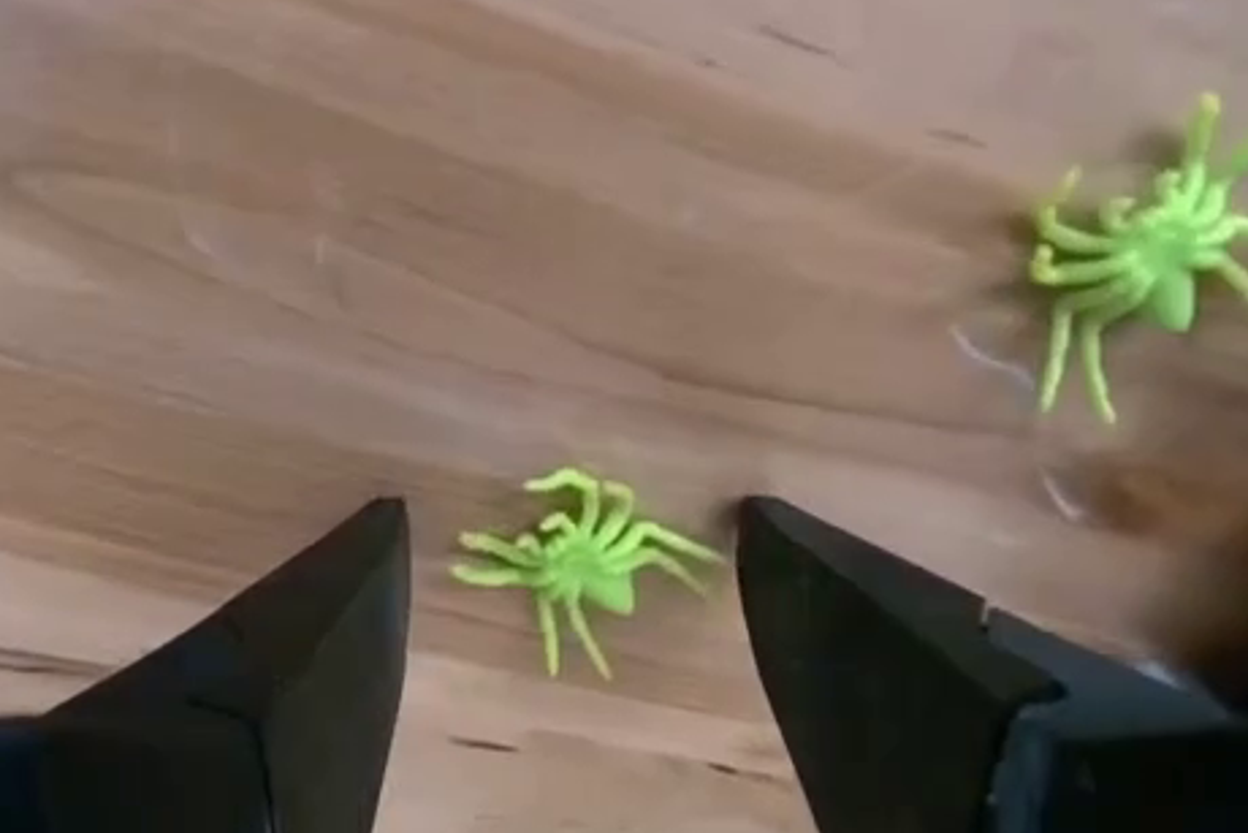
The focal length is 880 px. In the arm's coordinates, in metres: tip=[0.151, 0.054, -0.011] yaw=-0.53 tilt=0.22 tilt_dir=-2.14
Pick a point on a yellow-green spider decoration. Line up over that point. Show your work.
Yellow-green spider decoration: pixel (1124, 275)
Spot straight below the gripper: (590, 528)
Gap right in the picture ~ 0.054 m
Gap up in the picture ~ 0.035 m
Picture right, in the arm's axes = (cos(yaw), sin(yaw)) = (cos(-0.53), sin(-0.53)) = (0.863, -0.506)
Picture up, in the arm's axes = (-sin(yaw), cos(yaw)) = (0.506, 0.863)
Move = gap right * picture right + gap up * picture up = 0.054 * (0.863, -0.506) + 0.035 * (0.506, 0.863) = (0.064, 0.003) m
Goal = tip + move = (0.151, 0.054) + (0.064, 0.003) = (0.215, 0.057) m
Length of the move = sqrt(0.064**2 + 0.003**2) = 0.064 m
Lined up before moving (within 0.02 m)? 0.064 >= 0.02, so no
